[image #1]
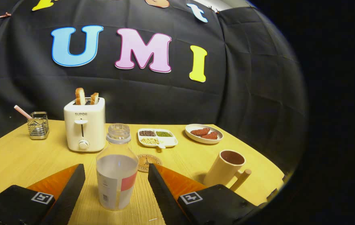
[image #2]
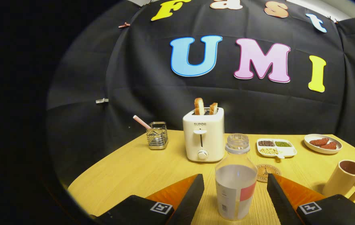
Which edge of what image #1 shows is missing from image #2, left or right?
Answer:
right
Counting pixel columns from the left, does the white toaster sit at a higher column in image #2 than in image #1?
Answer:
yes
